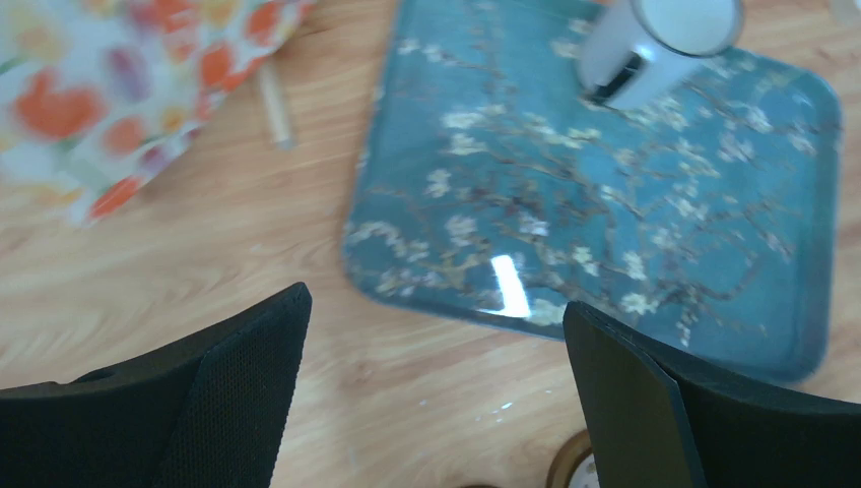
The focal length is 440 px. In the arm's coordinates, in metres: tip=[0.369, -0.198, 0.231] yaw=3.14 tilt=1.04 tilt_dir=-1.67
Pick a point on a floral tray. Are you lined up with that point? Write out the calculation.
Floral tray: pixel (539, 200)
Spot straight below the gripper: (399, 312)
Error right in the image ≈ 0.118 m
Error up in the image ≈ 0.098 m
Image right, in the arm's axes = (cos(yaw), sin(yaw)) = (cos(3.14), sin(3.14)) = (-1.000, 0.002)
Image up, in the arm's axes = (-sin(yaw), cos(yaw)) = (-0.002, -1.000)
Move = error right × image right + error up × image up = 0.118 × (-1.000, 0.002) + 0.098 × (-0.002, -1.000) = (-0.118, -0.098) m
Goal = tip + move = (0.369, -0.198) + (-0.118, -0.098) = (0.251, -0.296) m
Length of the move = √((-0.118)² + (-0.098)²) = 0.153 m
Lined up (within 0.02 m)? 0.153 ≥ 0.02, so no
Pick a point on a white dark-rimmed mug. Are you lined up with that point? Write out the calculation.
White dark-rimmed mug: pixel (653, 40)
Spot straight below the gripper: (399, 312)
Error right in the image ≈ 0.169 m
Error up in the image ≈ 0.193 m
Image right, in the arm's axes = (cos(yaw), sin(yaw)) = (cos(3.14), sin(3.14)) = (-1.000, 0.002)
Image up, in the arm's axes = (-sin(yaw), cos(yaw)) = (-0.002, -1.000)
Move = error right × image right + error up × image up = 0.169 × (-1.000, 0.002) + 0.193 × (-0.002, -1.000) = (-0.169, -0.193) m
Goal = tip + move = (0.369, -0.198) + (-0.169, -0.193) = (0.200, -0.391) m
Length of the move = √((-0.169)² + (-0.193)²) = 0.257 m
Lined up (within 0.02 m)? 0.257 ≥ 0.02, so no
